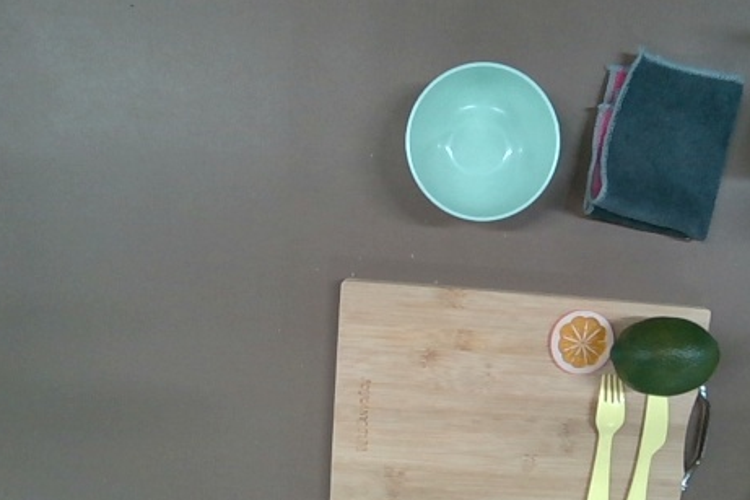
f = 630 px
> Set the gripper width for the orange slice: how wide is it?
2.1 inches
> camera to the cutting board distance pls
22.7 inches
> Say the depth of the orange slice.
22.0 inches
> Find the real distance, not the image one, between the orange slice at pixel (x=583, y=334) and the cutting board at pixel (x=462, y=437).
5.6 inches
